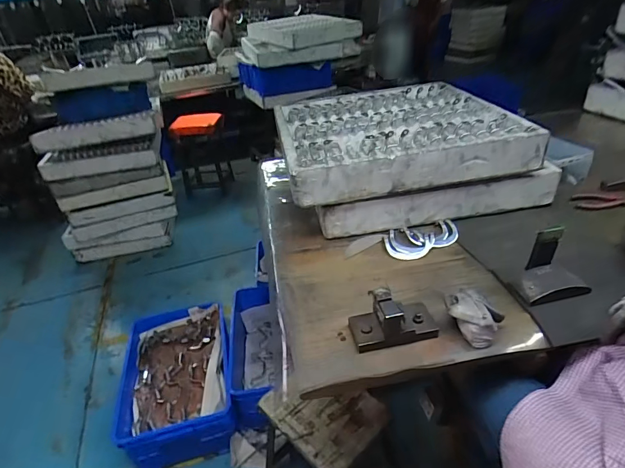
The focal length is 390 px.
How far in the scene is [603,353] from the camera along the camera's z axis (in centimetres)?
61.4

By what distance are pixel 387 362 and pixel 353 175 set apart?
1.240ft

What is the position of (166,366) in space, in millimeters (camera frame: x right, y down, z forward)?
(-532, 485, 1431)

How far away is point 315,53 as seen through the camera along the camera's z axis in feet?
8.805

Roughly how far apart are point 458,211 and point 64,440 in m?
1.662

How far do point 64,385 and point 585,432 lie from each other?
185.0 cm

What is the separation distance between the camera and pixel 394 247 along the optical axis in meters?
0.841

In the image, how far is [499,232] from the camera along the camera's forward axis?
882 mm

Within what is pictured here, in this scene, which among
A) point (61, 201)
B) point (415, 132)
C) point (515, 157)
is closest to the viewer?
point (515, 157)

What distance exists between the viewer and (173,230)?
2545 millimetres

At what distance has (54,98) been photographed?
93.12 inches

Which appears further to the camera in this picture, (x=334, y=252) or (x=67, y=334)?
(x=67, y=334)

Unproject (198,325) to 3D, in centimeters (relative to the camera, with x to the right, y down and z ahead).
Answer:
(-47.5, 37.9, 163.0)

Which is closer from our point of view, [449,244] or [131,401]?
[449,244]

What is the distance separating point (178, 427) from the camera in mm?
1189

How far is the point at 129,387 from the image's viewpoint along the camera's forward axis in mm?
1414

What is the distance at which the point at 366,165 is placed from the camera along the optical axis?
31.44 inches

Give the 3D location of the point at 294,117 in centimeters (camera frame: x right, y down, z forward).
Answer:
(-5.8, -37.0, 123.9)

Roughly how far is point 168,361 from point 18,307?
1.311 m

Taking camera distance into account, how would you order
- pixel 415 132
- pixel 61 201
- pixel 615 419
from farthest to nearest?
pixel 61 201 > pixel 415 132 > pixel 615 419

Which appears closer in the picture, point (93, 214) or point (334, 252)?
point (334, 252)

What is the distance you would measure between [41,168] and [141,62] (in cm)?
81.8

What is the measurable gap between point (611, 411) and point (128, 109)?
106.96 inches
